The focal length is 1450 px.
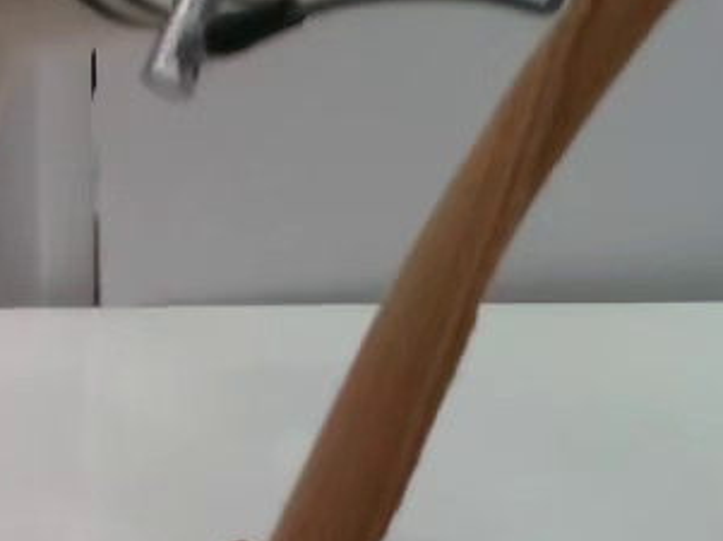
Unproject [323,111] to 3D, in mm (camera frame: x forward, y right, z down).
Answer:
(782, -20, -85)

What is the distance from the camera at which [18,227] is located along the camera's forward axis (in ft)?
2.569

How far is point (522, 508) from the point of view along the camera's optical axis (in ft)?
1.860

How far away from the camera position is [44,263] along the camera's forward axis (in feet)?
2.525

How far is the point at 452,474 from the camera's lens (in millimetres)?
597

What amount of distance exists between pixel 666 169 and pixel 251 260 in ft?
0.813

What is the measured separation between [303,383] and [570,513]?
0.587ft

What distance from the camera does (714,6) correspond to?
0.814 m

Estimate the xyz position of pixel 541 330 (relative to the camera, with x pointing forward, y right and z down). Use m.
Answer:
(0.771, 0.096, 0.032)

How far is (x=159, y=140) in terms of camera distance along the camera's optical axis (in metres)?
0.768

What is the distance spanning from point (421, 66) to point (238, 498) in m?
0.304

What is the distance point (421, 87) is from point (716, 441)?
0.263 meters

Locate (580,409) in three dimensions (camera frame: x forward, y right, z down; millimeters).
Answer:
(668, 101, 65)

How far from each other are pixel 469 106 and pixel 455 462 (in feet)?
0.840

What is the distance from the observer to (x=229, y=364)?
2.368 ft

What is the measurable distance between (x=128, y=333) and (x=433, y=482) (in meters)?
0.228

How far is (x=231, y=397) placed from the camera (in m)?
0.680

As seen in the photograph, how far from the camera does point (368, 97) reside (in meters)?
0.785
